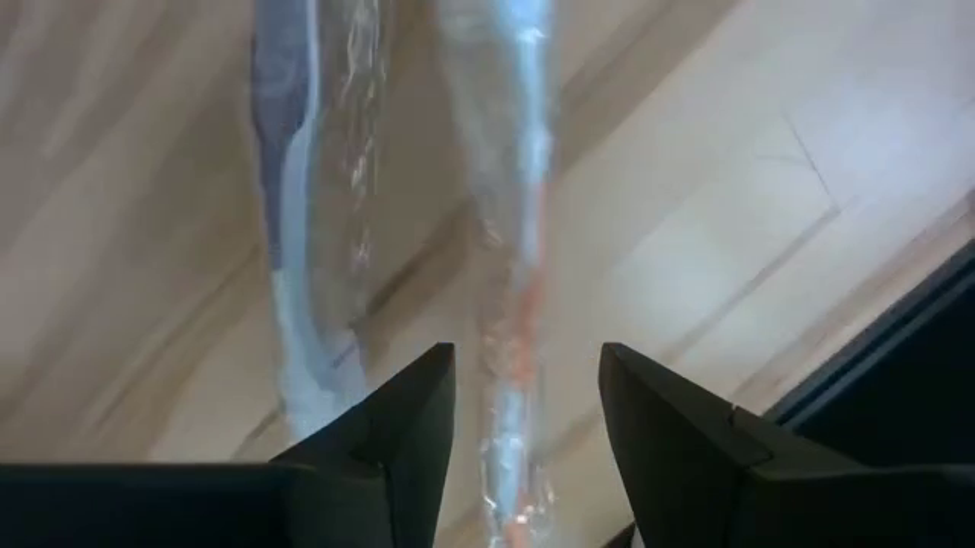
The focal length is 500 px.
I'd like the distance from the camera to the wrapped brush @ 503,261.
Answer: 12 cm
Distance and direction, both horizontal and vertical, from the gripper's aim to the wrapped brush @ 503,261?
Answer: 1 cm left, 2 cm up
